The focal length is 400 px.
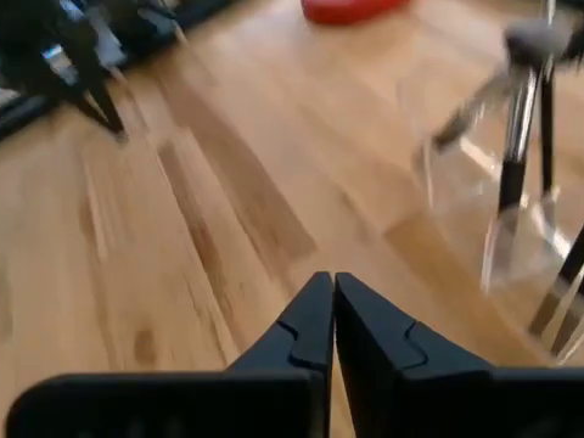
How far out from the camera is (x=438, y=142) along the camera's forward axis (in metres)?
0.275

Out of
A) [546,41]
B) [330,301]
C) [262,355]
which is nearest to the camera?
[262,355]

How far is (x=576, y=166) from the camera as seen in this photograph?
271 mm

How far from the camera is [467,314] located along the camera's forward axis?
24.0cm

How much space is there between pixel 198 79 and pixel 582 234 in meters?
0.444

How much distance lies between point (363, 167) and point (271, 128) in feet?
0.378

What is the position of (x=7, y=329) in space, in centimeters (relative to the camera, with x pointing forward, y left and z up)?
(36.0, 25.7, -10.0)

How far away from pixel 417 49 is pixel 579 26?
22.8 centimetres

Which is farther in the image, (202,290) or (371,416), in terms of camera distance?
(202,290)

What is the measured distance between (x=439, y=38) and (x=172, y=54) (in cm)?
36.3

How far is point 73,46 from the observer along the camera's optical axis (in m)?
0.295

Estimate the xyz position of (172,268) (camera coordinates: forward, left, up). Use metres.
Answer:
(0.338, 0.101, -0.042)

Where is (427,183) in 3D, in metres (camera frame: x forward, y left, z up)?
(0.303, -0.105, 0.028)

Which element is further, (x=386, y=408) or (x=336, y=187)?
(x=336, y=187)

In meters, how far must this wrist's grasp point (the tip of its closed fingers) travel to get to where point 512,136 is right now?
0.169

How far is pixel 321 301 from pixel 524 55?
180 mm

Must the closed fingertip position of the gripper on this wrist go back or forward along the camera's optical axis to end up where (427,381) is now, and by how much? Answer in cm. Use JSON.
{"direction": "back", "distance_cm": 5.6}

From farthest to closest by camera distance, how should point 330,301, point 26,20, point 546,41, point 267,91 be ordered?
point 267,91
point 26,20
point 546,41
point 330,301

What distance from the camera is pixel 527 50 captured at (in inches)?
7.38

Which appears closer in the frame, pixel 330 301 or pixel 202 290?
pixel 330 301

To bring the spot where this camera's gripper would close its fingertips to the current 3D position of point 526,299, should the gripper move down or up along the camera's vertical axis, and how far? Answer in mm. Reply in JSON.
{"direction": "down", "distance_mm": 30}

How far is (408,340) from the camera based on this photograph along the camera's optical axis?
68 mm

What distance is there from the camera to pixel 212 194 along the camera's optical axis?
0.374 meters

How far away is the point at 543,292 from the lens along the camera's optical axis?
232 millimetres

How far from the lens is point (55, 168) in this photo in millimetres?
487

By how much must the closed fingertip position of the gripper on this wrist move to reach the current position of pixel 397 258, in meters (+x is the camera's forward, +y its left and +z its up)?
(0.167, -0.061, -0.009)

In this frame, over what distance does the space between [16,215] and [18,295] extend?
0.122m
